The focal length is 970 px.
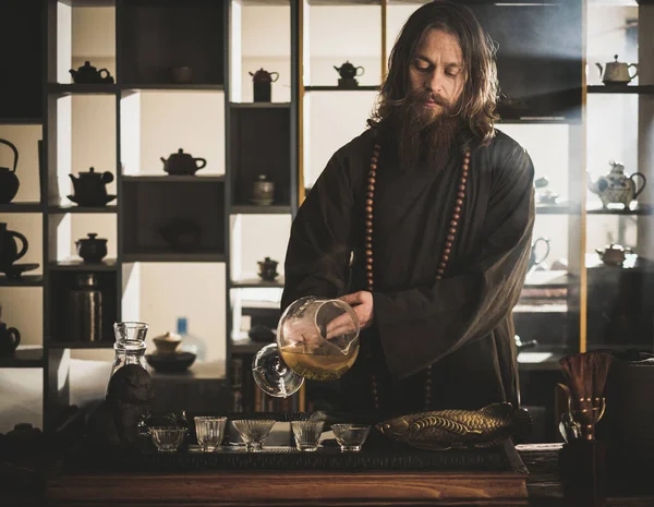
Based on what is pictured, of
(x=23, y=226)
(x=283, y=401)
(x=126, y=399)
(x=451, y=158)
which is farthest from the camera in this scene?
(x=23, y=226)

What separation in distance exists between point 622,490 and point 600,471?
0.10 metres

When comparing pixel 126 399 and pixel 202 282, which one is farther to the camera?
pixel 202 282

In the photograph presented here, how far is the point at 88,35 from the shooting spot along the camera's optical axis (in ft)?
20.7

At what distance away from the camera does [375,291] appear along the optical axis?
2.13 metres

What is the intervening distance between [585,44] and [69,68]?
7.65ft

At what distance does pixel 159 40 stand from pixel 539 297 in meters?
2.11

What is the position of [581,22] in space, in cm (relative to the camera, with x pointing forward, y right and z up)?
(421, 111, 100)

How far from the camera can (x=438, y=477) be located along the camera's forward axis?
1.49m

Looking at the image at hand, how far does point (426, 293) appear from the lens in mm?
1901

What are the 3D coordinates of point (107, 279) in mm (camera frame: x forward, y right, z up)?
(4449, -1010, -120)

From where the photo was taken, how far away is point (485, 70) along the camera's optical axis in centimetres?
211

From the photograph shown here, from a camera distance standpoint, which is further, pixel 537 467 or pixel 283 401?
pixel 283 401

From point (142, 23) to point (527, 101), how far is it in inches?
71.0

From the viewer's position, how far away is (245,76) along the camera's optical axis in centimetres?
588

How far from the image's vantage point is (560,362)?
1604mm

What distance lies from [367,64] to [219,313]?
73.3 inches

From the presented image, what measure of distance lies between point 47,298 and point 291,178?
1.20 m

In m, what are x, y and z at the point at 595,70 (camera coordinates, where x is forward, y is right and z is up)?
(4.43, 1.23, 0.84)

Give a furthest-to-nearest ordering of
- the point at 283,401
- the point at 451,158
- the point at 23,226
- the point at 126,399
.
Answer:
1. the point at 23,226
2. the point at 283,401
3. the point at 451,158
4. the point at 126,399

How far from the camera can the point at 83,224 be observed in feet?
20.9

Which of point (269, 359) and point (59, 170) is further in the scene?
point (59, 170)

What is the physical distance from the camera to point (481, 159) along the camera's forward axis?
2.12 metres
